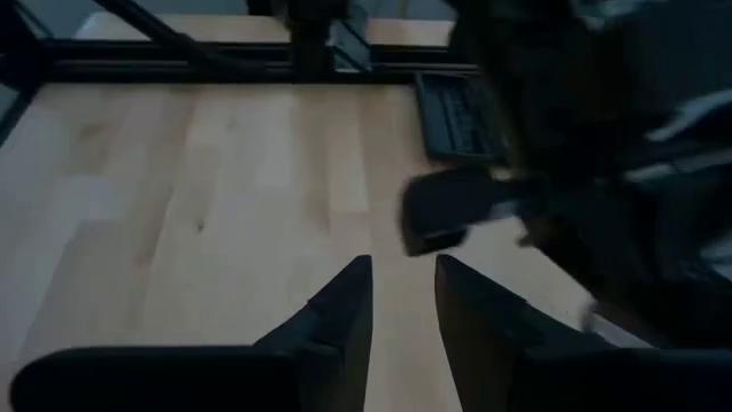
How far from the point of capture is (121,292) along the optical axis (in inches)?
13.46

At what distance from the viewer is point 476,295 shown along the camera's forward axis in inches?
3.06

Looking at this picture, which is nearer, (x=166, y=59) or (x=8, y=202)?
(x=8, y=202)

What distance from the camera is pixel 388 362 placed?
1.061ft

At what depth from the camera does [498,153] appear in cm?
45.7

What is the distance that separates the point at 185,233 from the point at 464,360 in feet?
1.196

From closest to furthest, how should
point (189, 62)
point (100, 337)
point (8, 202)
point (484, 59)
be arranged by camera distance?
point (484, 59)
point (100, 337)
point (8, 202)
point (189, 62)

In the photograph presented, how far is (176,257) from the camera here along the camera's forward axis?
36.6 centimetres

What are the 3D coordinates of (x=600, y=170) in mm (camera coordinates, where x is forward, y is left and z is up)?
(162, -103, 16)

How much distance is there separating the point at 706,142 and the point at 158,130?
512 mm

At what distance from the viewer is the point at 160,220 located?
1.274ft

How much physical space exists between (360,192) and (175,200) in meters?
0.202

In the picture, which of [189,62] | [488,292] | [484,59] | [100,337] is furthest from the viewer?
[189,62]

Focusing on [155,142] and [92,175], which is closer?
[92,175]

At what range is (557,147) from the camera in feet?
0.526

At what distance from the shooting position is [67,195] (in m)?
0.398

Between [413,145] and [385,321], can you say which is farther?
[413,145]

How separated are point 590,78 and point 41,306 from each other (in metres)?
0.438

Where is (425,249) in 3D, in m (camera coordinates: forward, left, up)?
(0.180, -0.029, -0.021)

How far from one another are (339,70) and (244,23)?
20.9 centimetres

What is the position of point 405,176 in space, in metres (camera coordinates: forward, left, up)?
(0.449, -0.047, 0.036)

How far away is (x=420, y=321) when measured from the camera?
1.137 feet

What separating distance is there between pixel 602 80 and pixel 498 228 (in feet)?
0.976
